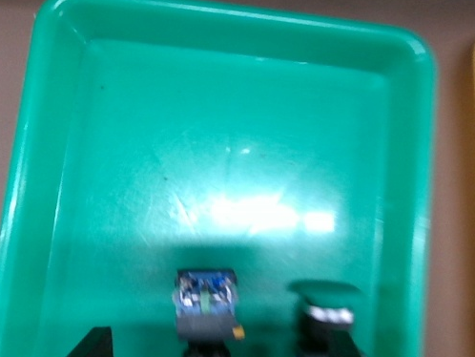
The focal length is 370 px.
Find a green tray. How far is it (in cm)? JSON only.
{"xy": [196, 134], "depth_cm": 24.6}
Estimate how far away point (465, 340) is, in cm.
24.3
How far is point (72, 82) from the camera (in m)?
0.236
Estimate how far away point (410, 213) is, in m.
0.229
